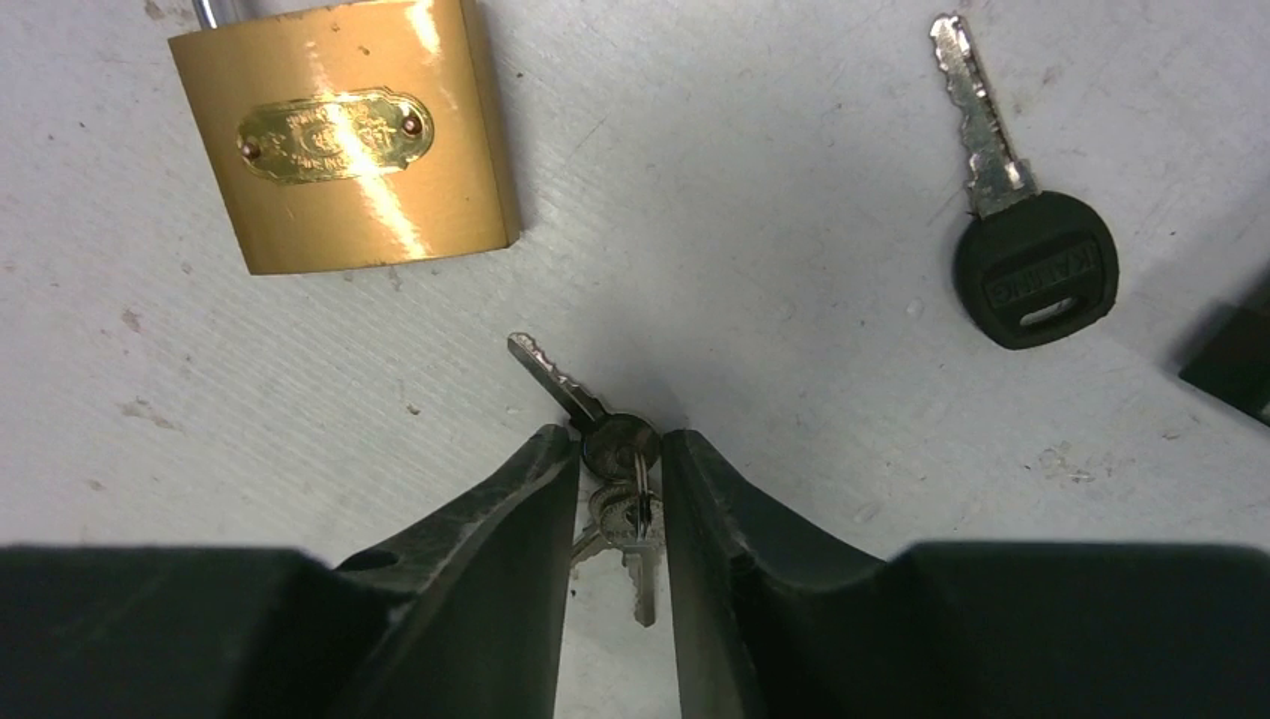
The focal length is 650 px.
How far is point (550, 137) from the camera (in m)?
0.13
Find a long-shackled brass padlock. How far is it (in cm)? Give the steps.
Position in the image: (345, 144)
Opposite edges: (204, 144), (496, 105)
Size in pixels = sqrt((496 - 204)**2 + (144 - 105)**2) = 295 px
True size ~ 5.6 cm
Depth = focal length * true size / size in pixels = 650 * 5.6 / 295 = 12.3 cm
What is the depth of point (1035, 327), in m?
0.13
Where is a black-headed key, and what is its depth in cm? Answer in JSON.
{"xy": [1035, 268], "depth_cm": 12.0}
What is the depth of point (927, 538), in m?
0.16
